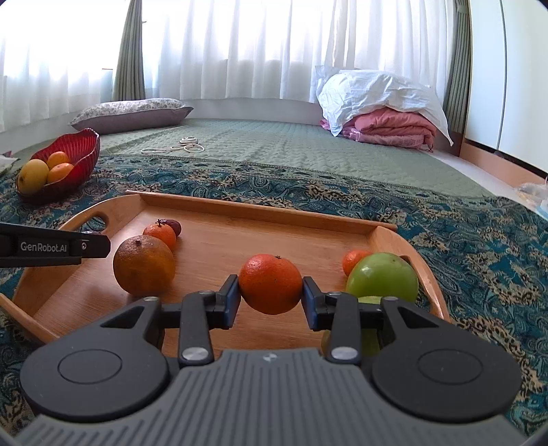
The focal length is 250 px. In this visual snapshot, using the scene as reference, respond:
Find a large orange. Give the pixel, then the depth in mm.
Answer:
[144, 265], 168 mm

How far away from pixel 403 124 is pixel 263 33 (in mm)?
1000

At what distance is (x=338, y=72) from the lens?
1.312m

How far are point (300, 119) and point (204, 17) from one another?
96.5 centimetres

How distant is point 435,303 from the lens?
6.44 inches

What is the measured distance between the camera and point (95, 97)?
1.173 m

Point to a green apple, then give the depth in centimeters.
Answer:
(382, 276), 16.4 centimeters

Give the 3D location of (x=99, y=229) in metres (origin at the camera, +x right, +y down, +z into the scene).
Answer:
(-0.220, 0.013, 0.272)

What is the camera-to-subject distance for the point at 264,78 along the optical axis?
56.15 inches

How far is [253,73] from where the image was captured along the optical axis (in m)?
1.421

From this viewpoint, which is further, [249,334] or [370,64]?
[370,64]

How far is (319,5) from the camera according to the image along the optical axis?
3.773 ft

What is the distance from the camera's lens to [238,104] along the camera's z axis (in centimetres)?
152.5

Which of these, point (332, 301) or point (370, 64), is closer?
point (332, 301)

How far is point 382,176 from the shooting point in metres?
0.629

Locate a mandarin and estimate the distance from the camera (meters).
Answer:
[270,282], 0.125 meters

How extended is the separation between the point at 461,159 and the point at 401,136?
0.501 m

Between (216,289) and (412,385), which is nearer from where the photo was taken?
(412,385)

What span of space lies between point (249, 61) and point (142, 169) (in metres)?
1.253

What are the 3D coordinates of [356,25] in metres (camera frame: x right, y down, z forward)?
(0.524, -1.212, 1.195)
